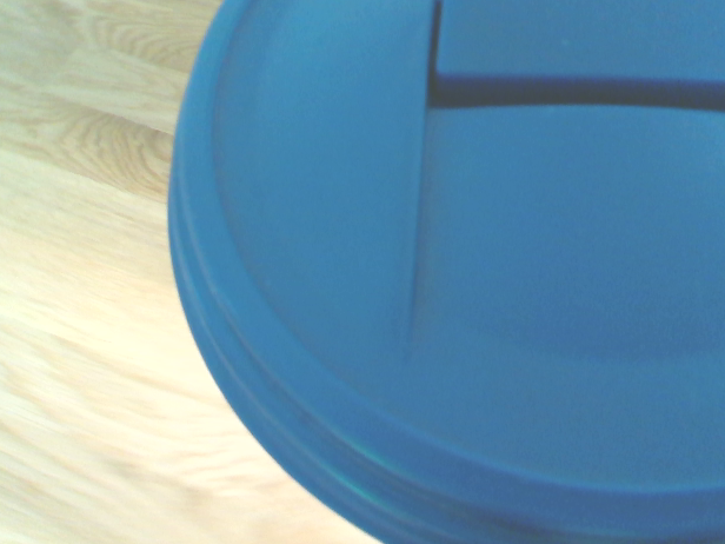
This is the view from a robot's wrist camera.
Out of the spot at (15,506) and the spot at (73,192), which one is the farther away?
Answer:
the spot at (73,192)
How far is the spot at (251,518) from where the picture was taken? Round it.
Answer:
38 cm
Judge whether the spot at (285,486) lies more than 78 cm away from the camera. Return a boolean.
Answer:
false
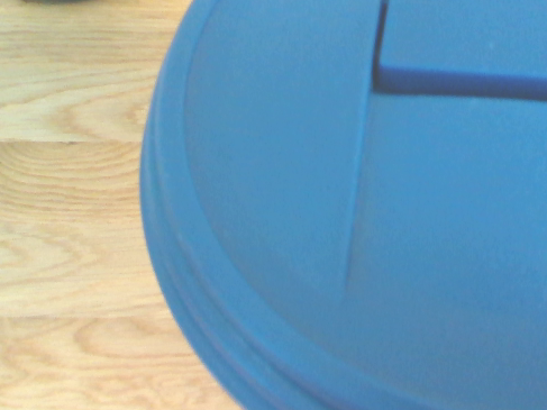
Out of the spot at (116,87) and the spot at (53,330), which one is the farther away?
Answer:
the spot at (116,87)
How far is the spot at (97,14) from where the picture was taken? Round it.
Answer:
42 cm
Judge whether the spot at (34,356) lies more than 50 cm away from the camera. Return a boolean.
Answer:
false
